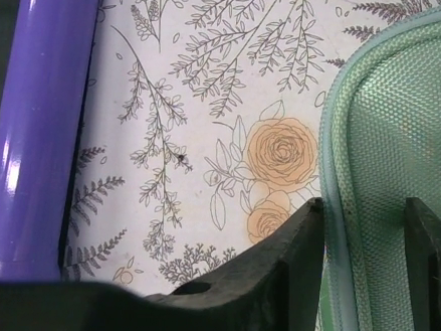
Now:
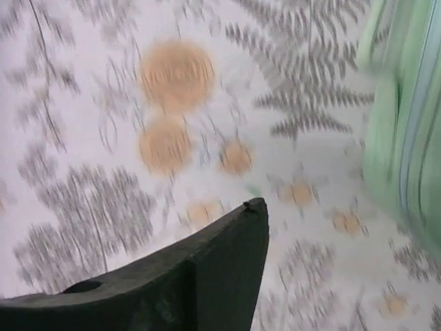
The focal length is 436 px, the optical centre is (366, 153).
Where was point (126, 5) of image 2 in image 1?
[231, 79]
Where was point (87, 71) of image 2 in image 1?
[198, 149]
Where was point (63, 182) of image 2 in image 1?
[180, 257]
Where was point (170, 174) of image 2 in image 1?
hidden
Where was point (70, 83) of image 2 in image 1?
[184, 161]
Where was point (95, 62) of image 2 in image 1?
[205, 140]
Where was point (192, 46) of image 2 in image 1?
[296, 120]
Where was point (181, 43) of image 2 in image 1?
[284, 118]
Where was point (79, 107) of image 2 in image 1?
[192, 184]
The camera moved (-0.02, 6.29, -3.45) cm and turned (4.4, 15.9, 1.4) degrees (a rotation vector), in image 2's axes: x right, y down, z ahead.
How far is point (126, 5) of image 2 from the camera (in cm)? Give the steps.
Same point in image 1: (231, 79)
Lens distortion: small
With the camera's turn undone = (231, 79) rotated by (-4.4, -15.9, -1.4) degrees = (82, 111)
Shift in y = 111 - 5 = 106 px
Pixels from centre = 111 - 153 = -42 px
Depth = (focal length × move down - pixels from centre × move ahead) / shift = (436 × 6.29 - (-42) × (-3.45)) / 106 = (2742.44 - 144.9) / 106 = 2597.54 / 106 = 24.5 cm
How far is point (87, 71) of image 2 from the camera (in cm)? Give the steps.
Same point in image 1: (198, 149)
Lens distortion: small
With the camera's turn undone = (198, 149) rotated by (-4.4, -15.9, -1.4) degrees = (37, 191)
Shift in y = 191 - 71 = 120 px
Pixels from centre = 191 - 153 = 38 px
Depth = (focal length × move down - pixels from centre × move ahead) / shift = (436 × 6.29 - 38 × (-3.45)) / 120 = (2742.44 - (-131.1)) / 120 = 2873.54 / 120 = 23.9 cm
